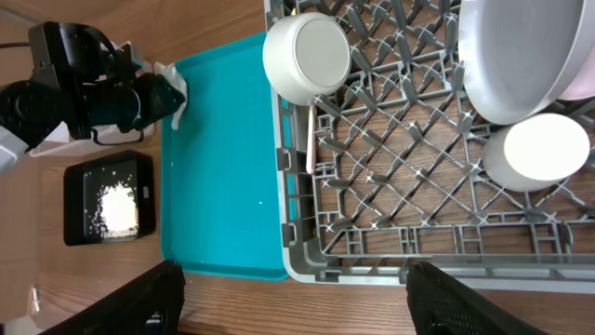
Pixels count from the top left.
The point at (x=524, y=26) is 10.9 cm above the table.
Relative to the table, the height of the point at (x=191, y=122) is 0.0 cm.
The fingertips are 34.2 cm off the table.
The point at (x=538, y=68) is 12.1 cm above the table.
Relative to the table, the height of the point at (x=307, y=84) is 10.7 cm.
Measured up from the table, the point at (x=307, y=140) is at 3.8 cm.
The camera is 42.9 cm above the table.
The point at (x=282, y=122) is 9.1 cm above the table.
